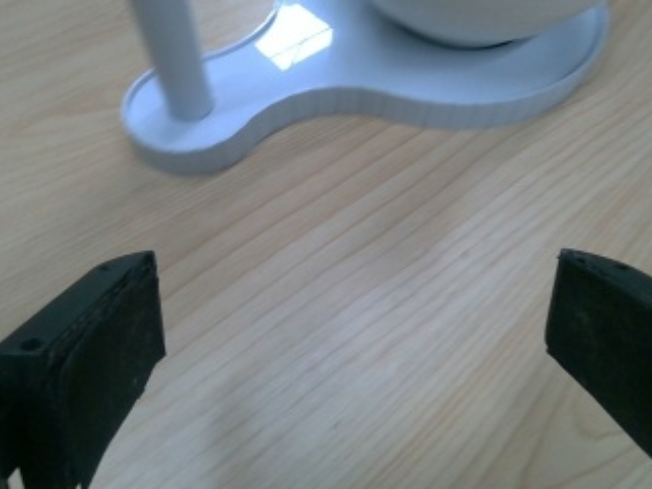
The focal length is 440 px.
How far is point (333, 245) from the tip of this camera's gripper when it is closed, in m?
0.058

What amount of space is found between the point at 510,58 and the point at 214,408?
7.83 inches

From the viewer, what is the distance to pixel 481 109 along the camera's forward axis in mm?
196

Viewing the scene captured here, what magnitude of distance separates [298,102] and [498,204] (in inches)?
3.78

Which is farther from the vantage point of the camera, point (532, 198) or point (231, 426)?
point (532, 198)

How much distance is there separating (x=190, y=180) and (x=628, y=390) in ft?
0.530

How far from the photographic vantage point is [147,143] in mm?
178

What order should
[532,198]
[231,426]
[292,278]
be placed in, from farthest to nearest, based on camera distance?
[532,198], [292,278], [231,426]

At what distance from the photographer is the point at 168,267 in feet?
0.539

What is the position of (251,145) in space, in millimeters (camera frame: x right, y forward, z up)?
(-33, 193, 43)

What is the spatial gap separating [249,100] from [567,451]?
17.4 centimetres

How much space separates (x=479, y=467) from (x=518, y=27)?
0.164 m

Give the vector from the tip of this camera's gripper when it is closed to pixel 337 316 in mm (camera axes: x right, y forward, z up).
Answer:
(-1, 43, -18)

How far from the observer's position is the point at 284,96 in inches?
7.59

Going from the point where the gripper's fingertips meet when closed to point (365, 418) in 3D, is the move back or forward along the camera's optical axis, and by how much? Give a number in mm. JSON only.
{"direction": "forward", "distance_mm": 26}

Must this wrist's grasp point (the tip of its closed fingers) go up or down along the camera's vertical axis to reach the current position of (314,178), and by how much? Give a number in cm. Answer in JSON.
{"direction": "up", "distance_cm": 3.6}

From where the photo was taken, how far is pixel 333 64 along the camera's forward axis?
0.673ft

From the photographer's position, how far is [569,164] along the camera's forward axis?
0.645ft

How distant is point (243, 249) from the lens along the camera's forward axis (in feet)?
0.554

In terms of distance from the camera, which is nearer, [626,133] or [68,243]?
[68,243]

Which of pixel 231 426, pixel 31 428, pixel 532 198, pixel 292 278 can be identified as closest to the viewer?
pixel 31 428

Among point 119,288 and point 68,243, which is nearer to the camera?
point 119,288

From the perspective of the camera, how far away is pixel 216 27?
235 mm

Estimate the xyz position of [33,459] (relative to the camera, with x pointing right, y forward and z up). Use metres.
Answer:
(-0.041, 0.059, -0.030)

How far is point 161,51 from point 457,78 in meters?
0.127

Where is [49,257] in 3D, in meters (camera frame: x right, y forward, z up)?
(-0.106, 0.164, -0.005)

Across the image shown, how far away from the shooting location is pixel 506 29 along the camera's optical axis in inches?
7.13
